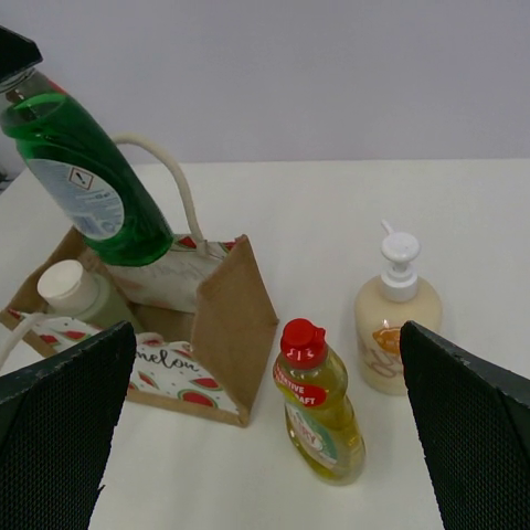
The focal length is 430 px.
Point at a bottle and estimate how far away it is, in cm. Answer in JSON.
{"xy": [398, 297], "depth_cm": 36.1}
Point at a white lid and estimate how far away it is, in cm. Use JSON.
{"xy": [69, 287], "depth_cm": 41.7}
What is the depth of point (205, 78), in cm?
67.4
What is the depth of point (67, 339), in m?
0.43
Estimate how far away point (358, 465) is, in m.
0.37
